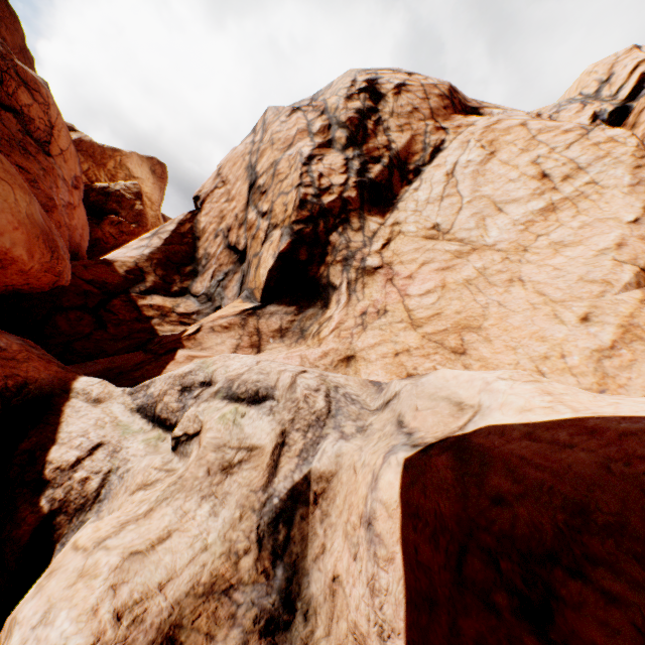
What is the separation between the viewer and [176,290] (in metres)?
18.6

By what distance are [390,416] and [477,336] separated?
6783 mm

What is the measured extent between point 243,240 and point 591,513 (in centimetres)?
1794

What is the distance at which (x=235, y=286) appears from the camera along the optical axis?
17.3 m

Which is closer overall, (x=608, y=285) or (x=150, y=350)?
(x=608, y=285)

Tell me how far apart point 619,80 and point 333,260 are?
17.8m

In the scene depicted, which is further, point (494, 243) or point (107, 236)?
point (107, 236)

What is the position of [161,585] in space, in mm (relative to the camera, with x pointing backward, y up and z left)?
(-2699, -2197, 1345)

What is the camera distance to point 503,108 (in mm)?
19766

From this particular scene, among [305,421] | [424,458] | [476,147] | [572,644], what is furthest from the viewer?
[476,147]

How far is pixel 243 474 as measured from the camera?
3.57 meters

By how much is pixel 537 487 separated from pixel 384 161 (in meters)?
16.9

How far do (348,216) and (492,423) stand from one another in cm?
1311

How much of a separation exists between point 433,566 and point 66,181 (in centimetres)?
3171

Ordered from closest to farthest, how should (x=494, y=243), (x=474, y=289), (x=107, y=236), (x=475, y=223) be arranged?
(x=474, y=289), (x=494, y=243), (x=475, y=223), (x=107, y=236)

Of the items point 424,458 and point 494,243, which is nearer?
point 424,458

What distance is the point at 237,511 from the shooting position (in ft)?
10.6

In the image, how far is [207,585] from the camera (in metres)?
2.77

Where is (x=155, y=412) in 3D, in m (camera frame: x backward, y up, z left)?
(-6.60, -1.85, 3.41)

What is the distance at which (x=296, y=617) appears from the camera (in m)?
2.72

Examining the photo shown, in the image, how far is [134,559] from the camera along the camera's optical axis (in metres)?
2.77

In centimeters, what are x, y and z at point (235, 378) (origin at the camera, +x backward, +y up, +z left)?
(-521, -90, 141)

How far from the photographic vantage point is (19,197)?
9.64m
